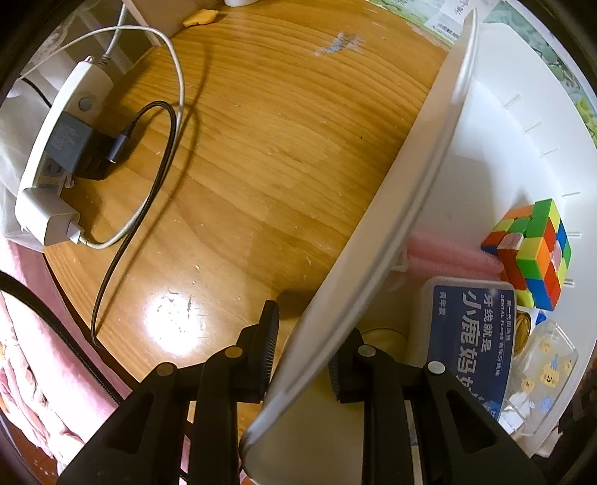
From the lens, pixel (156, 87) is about 13.3 cm away.
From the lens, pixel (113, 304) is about 13.7 cm away.
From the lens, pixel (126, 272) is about 13.6 cm away.
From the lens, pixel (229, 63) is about 13.2 cm away.
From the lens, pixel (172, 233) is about 13.5 cm away.
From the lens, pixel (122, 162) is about 13.5 cm away.
